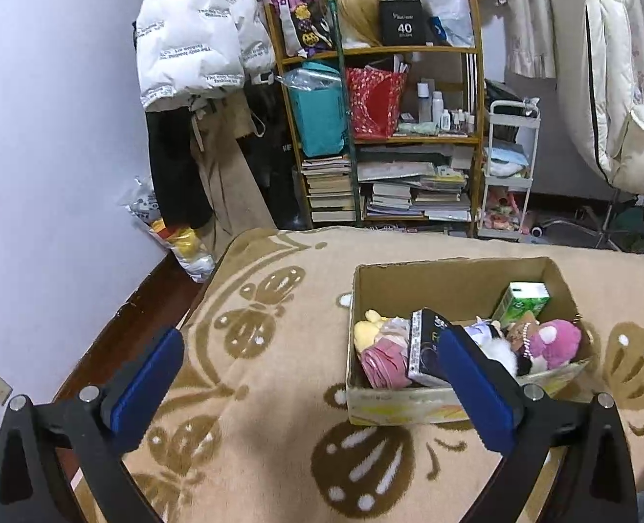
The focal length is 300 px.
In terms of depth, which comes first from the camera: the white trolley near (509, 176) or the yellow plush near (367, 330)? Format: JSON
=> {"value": "yellow plush"}
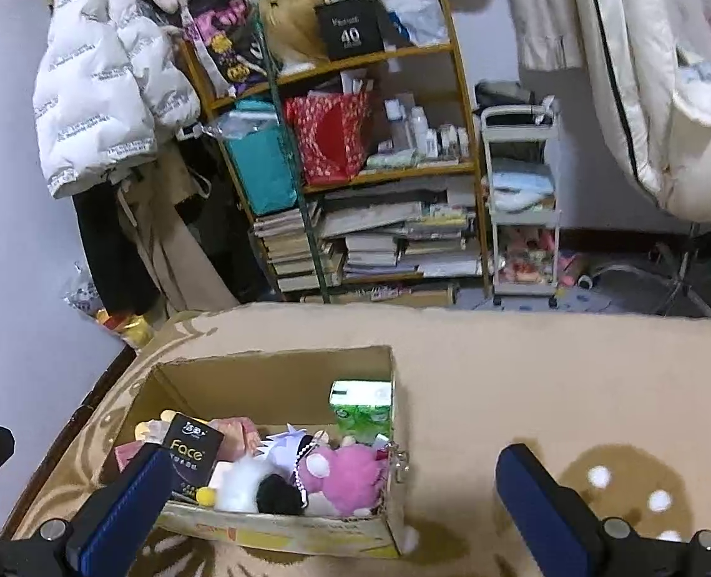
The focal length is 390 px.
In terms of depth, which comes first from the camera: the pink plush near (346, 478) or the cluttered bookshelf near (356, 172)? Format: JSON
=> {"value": "pink plush"}
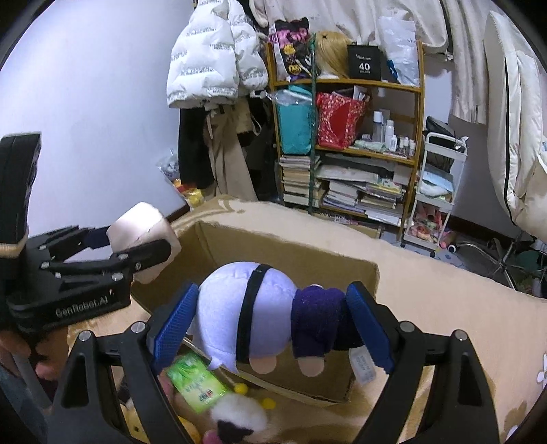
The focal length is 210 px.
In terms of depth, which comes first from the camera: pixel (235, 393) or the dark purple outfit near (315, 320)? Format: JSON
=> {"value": "dark purple outfit near (315, 320)"}
